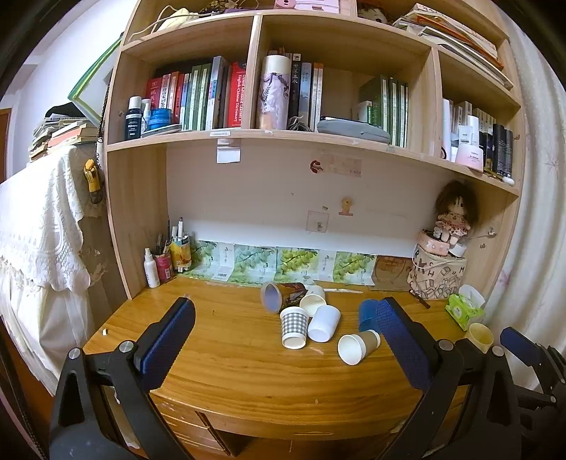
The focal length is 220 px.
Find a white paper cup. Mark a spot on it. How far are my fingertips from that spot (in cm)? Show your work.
Where the fingertips would meet: pixel (282, 293), depth ≈ 13.1 cm
White paper cup: pixel (293, 317), depth ≈ 47.6 cm
Ahead = object depth - fingertip depth = 47.6 - 13.1 = 34.5 cm
Right of the fingertips ≈ 2.4 cm
Down from the fingertips ≈ 15.0 cm
Distance = √(ahead² + right² + down²) = √(34.5² + 2.4² + 15.0²) = 37.7 cm
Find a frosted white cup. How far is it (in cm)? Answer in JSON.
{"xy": [323, 325], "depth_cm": 46.9}
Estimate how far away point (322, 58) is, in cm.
45.4
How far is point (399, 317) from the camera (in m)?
0.082
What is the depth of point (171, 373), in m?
0.340
